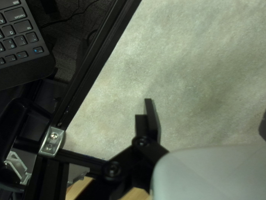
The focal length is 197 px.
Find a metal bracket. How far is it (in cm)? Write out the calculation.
Position in the image: (52, 141)
Edges: (46, 155), (58, 128)
Size in pixels = √((58 - 46)² + (155 - 128)²) = 30 px
True size ≈ 3.4 cm
Distance = focal length · true size / size in pixels = 197 · 3.4 / 30 = 22.3 cm
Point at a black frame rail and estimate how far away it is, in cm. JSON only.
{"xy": [95, 67], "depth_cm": 20.5}
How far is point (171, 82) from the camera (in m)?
0.233
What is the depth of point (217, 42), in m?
0.215
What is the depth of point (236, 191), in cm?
6.4
